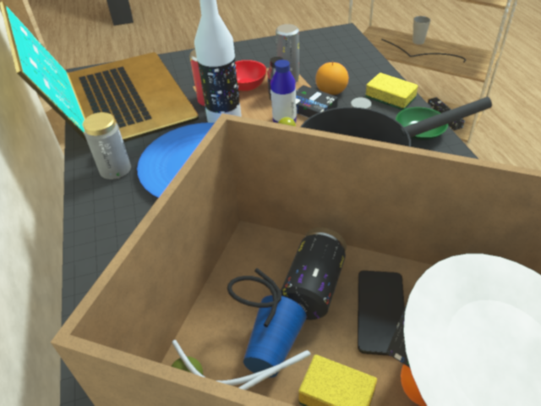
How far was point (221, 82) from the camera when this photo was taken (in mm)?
1016

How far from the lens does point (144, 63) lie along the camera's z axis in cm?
129.4

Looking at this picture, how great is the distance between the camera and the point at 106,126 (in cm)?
91.2

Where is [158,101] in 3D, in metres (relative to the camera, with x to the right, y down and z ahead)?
(-0.259, -0.236, 1.166)

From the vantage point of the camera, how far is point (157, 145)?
1.040 meters

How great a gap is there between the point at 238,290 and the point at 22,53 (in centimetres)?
63.5

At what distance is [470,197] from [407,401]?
28.7 cm

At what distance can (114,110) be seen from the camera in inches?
45.05

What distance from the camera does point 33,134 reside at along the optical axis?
4.019ft

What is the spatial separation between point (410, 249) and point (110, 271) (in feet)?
1.531

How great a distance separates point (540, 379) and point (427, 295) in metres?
0.146

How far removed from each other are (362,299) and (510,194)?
0.852 feet

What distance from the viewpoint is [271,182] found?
2.609 feet

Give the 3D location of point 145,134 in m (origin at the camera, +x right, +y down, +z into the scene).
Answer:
(-0.268, -0.147, 1.087)

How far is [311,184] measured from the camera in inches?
30.23

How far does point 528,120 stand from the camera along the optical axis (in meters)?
2.061

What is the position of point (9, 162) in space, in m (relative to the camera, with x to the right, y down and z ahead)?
(-0.511, -0.079, 1.005)

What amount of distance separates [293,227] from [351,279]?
0.137 m
